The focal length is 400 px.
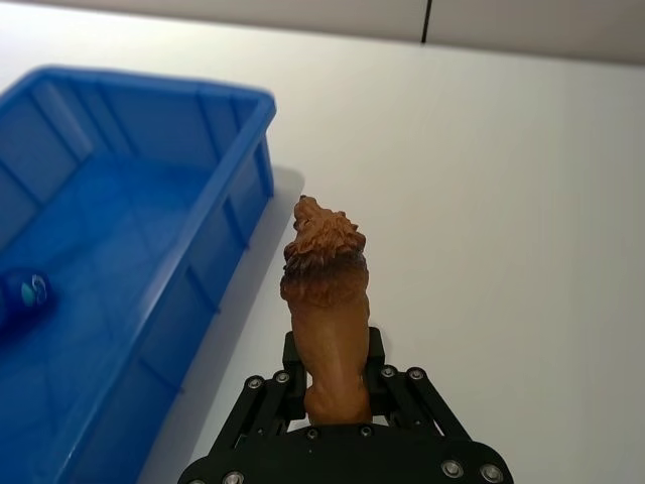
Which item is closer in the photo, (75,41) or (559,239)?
(559,239)

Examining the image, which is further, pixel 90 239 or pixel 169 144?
pixel 169 144

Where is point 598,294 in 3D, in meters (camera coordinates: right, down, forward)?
(0.163, 0.031, 0.231)

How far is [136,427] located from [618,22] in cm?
48.0

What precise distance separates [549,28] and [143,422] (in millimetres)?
455

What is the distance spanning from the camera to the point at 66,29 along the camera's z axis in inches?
18.09

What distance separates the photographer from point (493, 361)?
0.693ft

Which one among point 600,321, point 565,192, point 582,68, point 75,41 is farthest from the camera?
point 75,41

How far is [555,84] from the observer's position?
1.165ft

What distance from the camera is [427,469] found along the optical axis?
3.87 inches

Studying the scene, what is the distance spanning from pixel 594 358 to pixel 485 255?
0.260 ft

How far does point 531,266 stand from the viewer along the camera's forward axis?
245mm

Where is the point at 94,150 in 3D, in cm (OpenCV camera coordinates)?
(-18.2, -7.4, 31.6)

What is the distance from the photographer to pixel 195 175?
0.301 metres

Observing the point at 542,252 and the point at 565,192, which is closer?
the point at 542,252

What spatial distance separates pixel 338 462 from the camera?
0.333 ft

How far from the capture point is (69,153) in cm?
30.0

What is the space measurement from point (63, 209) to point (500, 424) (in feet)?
1.020

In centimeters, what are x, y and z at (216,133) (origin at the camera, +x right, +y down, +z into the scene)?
(-7.2, -7.5, 27.2)

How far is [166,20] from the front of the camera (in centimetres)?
46.4

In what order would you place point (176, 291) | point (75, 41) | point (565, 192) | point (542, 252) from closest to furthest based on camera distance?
1. point (176, 291)
2. point (542, 252)
3. point (565, 192)
4. point (75, 41)

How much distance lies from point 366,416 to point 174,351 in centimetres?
10.4

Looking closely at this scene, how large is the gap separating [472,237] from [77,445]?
233mm
